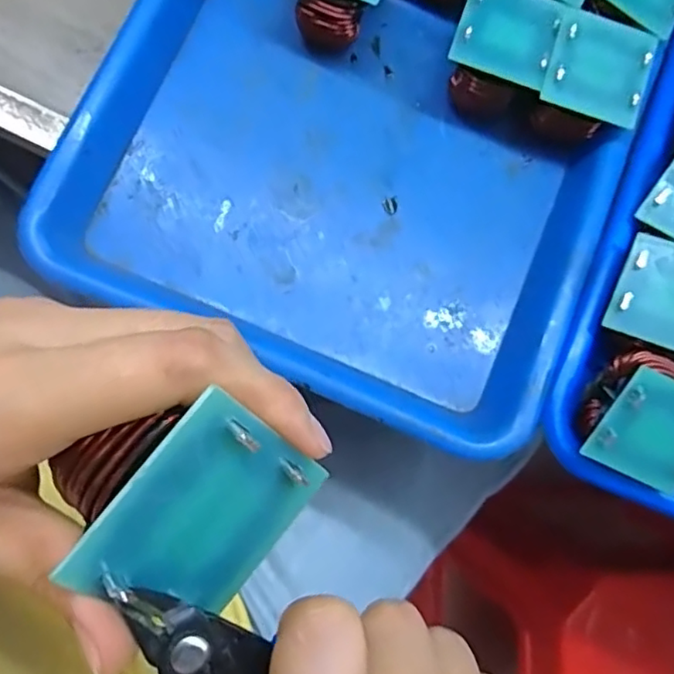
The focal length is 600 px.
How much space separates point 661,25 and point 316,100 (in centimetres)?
17.1

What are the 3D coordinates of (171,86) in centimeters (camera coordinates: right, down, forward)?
(-8.6, -13.1, 31.0)

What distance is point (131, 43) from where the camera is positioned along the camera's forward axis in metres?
0.290

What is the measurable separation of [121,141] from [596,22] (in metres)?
0.232

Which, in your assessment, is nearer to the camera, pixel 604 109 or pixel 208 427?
pixel 208 427

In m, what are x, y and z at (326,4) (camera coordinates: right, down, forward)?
(-0.005, -0.161, 0.291)

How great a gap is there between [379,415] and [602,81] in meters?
0.186

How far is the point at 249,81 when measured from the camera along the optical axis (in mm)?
317

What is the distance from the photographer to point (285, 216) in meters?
0.307

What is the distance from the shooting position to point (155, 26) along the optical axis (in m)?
0.298

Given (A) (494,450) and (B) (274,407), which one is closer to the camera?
(B) (274,407)

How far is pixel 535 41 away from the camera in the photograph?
28.6cm

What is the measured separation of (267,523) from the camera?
0.140 m

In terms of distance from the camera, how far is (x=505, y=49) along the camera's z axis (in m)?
0.285

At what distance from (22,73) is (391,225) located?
0.209 metres

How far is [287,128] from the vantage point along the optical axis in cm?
31.5

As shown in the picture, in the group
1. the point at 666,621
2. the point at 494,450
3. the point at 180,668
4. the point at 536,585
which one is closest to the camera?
the point at 180,668

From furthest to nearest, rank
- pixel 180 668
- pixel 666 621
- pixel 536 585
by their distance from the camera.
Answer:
pixel 536 585 > pixel 666 621 > pixel 180 668

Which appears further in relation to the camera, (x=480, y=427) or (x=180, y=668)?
(x=480, y=427)

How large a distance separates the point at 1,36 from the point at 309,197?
0.184 m

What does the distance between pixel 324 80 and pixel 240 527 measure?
0.259 meters

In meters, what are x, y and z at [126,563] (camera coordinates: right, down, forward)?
(-0.042, 0.045, 0.118)

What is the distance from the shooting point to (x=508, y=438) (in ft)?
0.896
